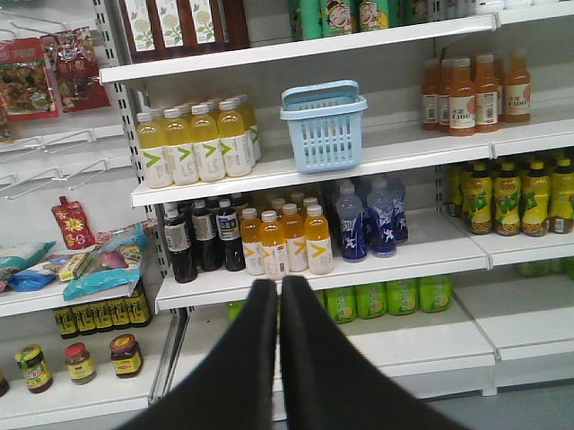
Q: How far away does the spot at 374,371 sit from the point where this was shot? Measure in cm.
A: 7.4 centimetres
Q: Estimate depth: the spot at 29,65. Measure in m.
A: 1.235 metres
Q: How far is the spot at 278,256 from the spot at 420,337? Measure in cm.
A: 49.3 centimetres
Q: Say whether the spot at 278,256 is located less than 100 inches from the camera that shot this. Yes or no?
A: Yes
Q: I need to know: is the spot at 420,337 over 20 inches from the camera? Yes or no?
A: Yes
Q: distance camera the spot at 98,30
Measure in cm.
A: 126.9 centimetres
